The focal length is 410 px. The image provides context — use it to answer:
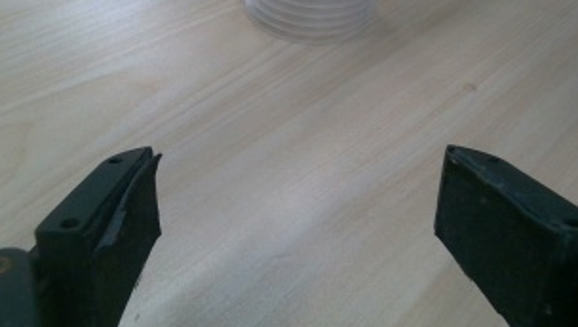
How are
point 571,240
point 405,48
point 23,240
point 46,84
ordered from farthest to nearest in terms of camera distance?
point 405,48, point 46,84, point 23,240, point 571,240

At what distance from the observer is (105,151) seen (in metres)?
0.16

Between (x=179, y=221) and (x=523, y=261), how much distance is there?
106 millimetres

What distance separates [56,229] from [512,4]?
10.64 inches

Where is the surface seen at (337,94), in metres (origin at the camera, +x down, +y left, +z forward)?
(-0.032, -0.022, 0.190)

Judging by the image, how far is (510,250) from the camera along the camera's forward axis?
7.9cm

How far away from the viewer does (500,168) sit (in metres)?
0.09

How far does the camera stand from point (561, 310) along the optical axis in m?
0.07

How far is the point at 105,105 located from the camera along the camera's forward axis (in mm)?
170

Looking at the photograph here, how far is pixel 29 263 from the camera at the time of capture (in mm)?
63

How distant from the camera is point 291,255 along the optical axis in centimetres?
14.4

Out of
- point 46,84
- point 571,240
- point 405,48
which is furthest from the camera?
point 405,48

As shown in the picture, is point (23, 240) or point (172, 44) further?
point (172, 44)

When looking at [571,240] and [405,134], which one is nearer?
[571,240]

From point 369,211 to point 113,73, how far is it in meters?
0.13

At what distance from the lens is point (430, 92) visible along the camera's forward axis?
197 mm

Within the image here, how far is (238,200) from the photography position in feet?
0.50

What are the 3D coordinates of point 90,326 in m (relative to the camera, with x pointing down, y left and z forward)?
(0.027, 0.033, 0.068)

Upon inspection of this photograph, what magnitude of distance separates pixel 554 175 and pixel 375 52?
0.10 m

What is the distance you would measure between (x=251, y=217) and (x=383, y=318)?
5.5 centimetres

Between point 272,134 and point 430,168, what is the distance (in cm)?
6.6

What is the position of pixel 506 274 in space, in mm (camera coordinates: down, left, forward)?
(21, -40, 81)
